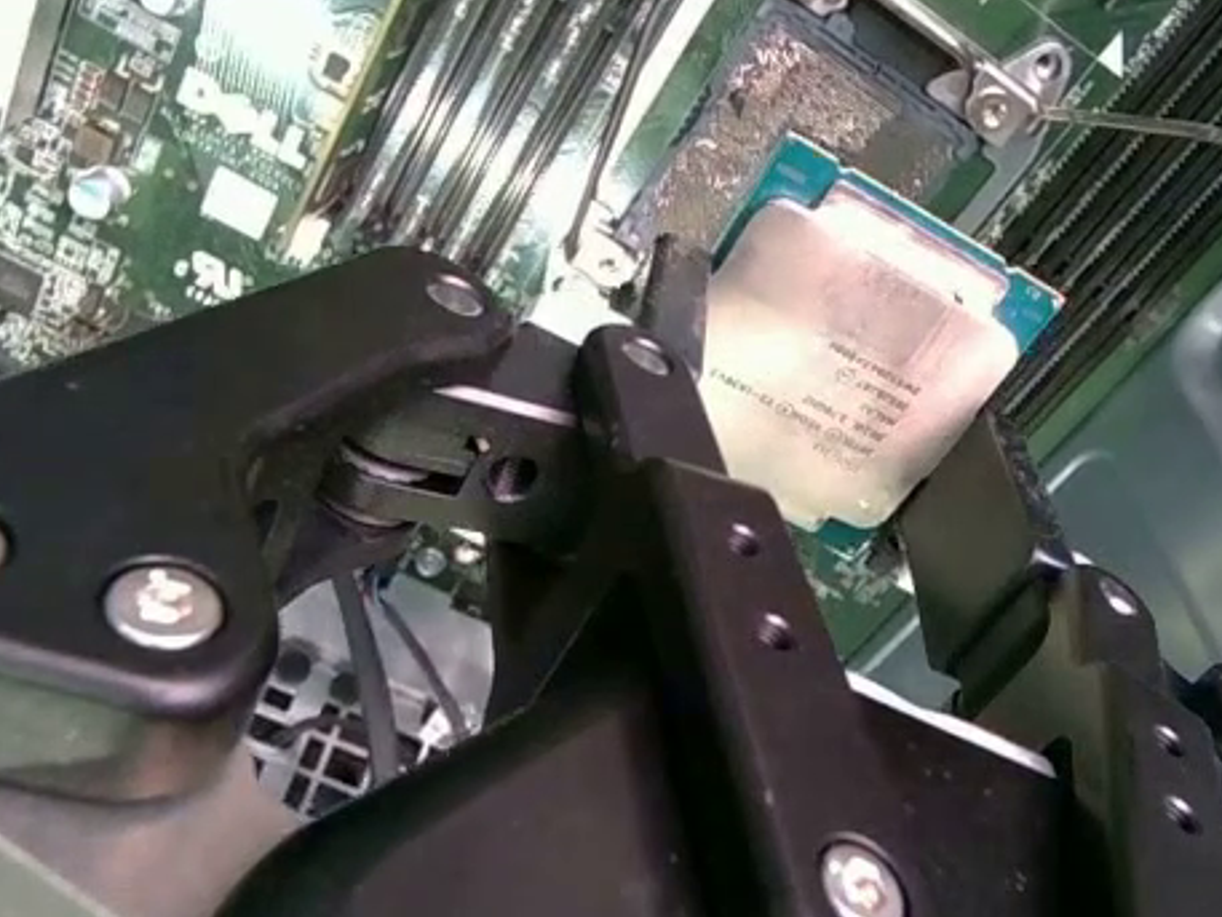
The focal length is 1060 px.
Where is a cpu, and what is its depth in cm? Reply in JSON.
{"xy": [886, 340], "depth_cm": 14.4}
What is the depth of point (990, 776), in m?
0.088
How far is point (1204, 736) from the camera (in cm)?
9.8
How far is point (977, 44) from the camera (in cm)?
20.6
